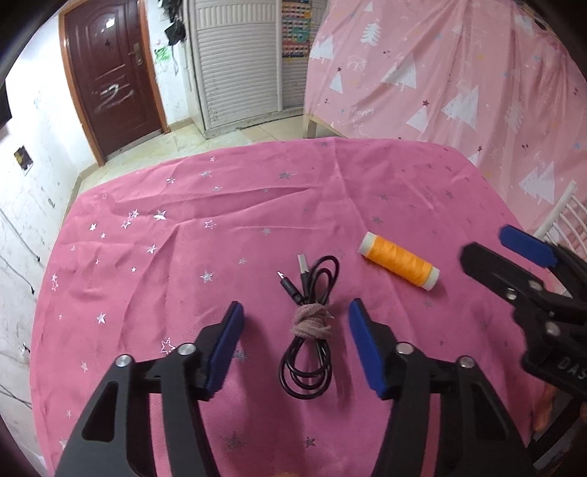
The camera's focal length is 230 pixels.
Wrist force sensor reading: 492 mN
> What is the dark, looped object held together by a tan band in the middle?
It is a bundled black cord or cable.
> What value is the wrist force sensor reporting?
The wrist force sensor reports 492 mN.
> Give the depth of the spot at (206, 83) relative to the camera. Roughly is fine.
135 cm
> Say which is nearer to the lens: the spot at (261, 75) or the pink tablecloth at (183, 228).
the pink tablecloth at (183, 228)
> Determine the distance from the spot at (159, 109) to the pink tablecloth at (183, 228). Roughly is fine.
247 cm
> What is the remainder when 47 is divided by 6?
Five
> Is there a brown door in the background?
Yes, a brown door is visible in the background.
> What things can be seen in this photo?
Bundled black cord, orange cylinder, pink star-patterned cloth, brown door, pink curtain, black gripper parts
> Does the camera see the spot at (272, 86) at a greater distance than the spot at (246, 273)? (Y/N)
Y
